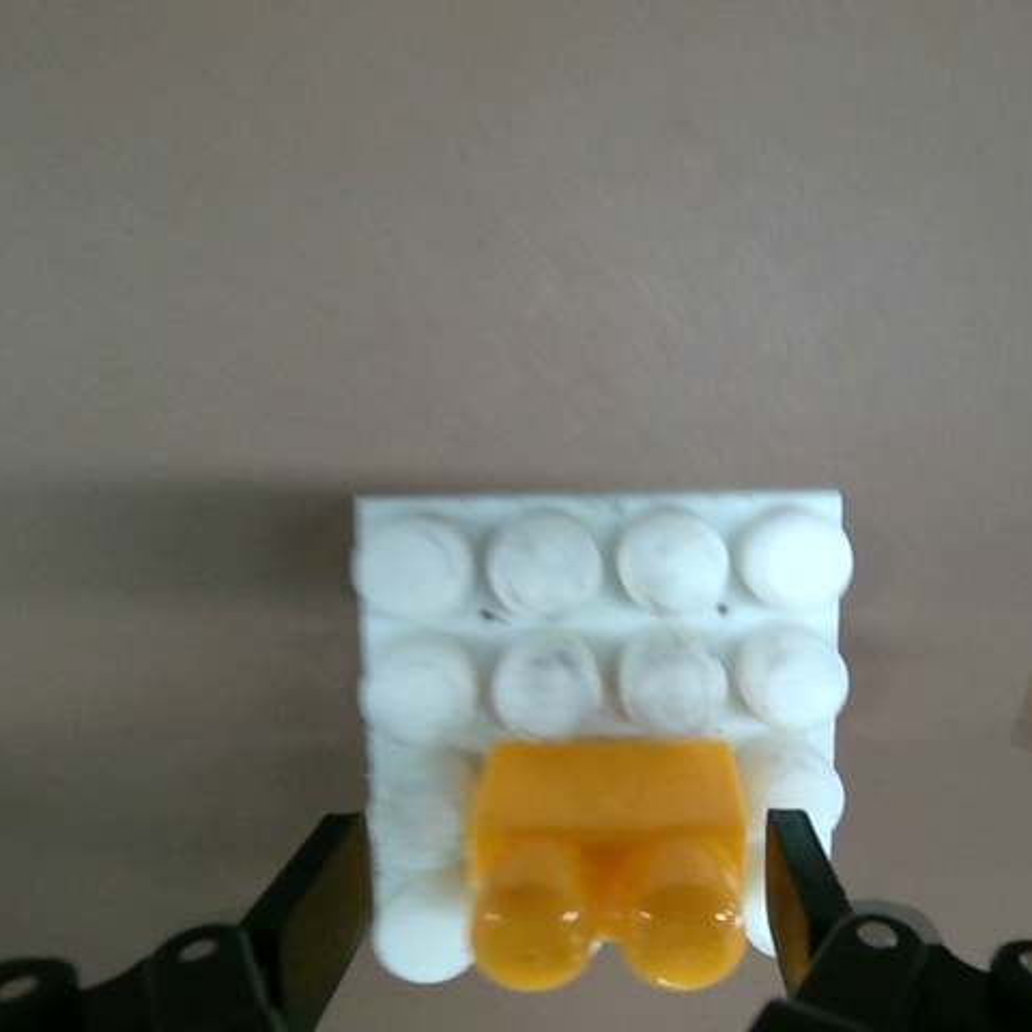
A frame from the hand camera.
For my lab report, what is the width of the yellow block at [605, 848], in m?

Approx. 0.059 m

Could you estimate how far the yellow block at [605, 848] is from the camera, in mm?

Approx. 178 mm

